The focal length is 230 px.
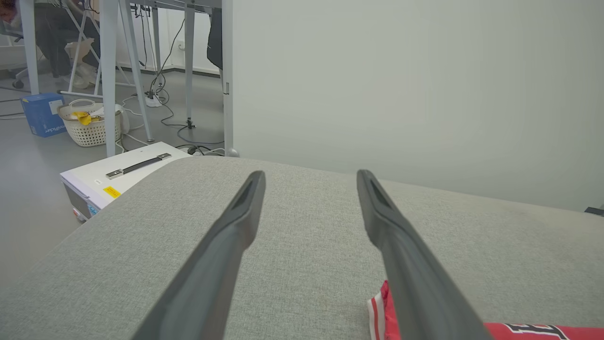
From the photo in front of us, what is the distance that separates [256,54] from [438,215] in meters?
0.531

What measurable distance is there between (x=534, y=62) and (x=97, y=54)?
251.5 cm

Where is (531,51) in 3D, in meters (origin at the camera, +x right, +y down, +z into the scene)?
(0.501, -0.240, 0.477)

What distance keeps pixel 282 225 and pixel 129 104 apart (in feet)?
5.884

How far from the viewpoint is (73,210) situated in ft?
2.148

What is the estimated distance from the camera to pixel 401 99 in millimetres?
571

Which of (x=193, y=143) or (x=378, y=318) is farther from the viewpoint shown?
(x=193, y=143)

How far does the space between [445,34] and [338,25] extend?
23.3cm

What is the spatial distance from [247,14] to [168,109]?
4.318ft

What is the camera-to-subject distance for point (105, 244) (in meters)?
0.253

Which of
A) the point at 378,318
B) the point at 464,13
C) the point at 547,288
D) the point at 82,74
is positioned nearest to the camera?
the point at 378,318

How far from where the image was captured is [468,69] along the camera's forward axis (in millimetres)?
514

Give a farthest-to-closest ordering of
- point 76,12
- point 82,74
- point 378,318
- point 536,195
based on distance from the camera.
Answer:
point 82,74 → point 76,12 → point 536,195 → point 378,318

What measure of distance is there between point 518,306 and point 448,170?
1.491 ft

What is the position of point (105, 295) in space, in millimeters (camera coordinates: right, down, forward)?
(-179, 123, 203)

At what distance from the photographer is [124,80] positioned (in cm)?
201.4

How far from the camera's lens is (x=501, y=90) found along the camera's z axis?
0.522 metres

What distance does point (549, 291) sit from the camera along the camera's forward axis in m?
0.256

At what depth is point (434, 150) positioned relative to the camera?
616mm

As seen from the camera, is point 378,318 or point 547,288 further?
point 547,288

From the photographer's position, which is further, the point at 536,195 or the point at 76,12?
the point at 76,12

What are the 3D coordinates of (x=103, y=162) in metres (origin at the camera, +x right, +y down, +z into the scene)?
(-0.602, 0.003, 0.687)

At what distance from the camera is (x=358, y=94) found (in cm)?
58.3
